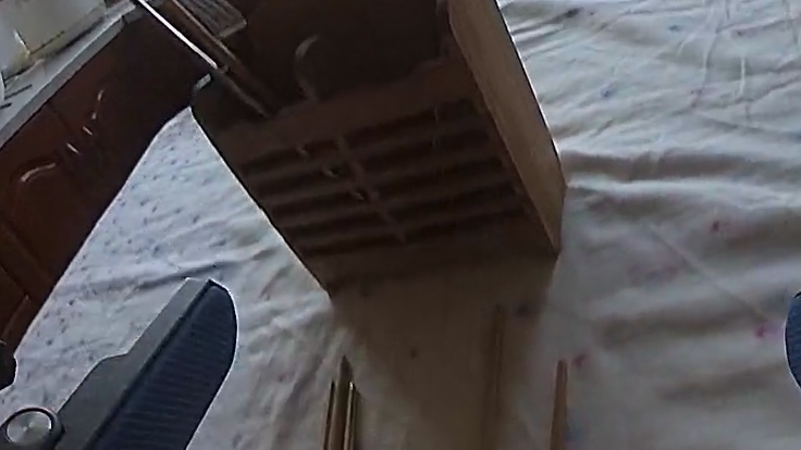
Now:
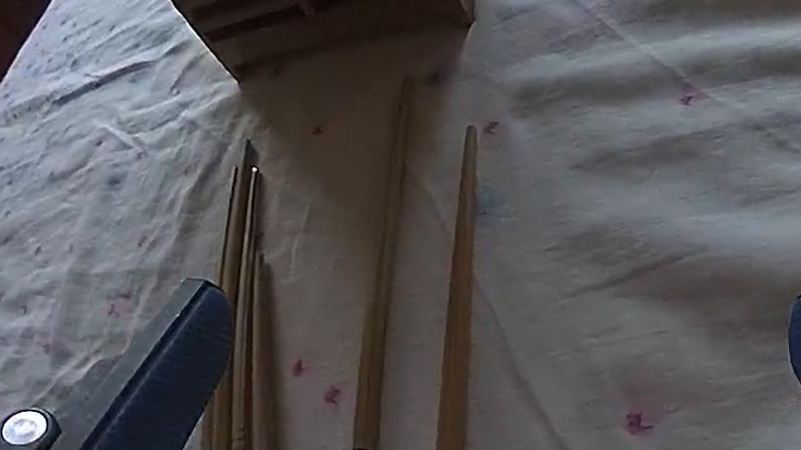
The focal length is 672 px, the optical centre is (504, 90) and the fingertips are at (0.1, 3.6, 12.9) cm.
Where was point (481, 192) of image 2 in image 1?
[571, 420]
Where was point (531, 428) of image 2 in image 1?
out of view
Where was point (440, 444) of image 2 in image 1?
out of view
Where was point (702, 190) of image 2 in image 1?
[773, 416]
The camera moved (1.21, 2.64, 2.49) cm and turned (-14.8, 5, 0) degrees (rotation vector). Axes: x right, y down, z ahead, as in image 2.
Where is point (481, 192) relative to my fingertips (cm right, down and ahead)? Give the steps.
Same point in image 1: (571, 420)
Lens distortion: too large to triangulate
Depth by eye ~ 23.5 cm
Right of the camera = (x - centre x) * depth / focal length = (481 - 504) * 23.5 / 672 = -0.8 cm
Down from the camera = (y - centre y) * depth / focal length = (192 - 90) * 23.5 / 672 = 3.6 cm
From the fingertips = (right, down, depth) - fingertips = (-0.8, 3.6, 23.5) - (0.1, 3.6, 12.9) = (-0.9, 0.0, 10.6) cm
Would the fingertips close on that exact spot? no
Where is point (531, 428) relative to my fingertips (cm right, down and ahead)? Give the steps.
Same point in image 1: out of view, so can't triangulate
Depth by eye ~ 16.9 cm
Right of the camera ~ 0.7 cm
Down from the camera ~ 9.4 cm
From the fingertips = (right, down, depth) - fingertips = (0.7, 9.4, 16.9) - (0.1, 3.6, 12.9) = (0.6, 5.8, 4.0) cm
Would the fingertips close on that exact spot? no
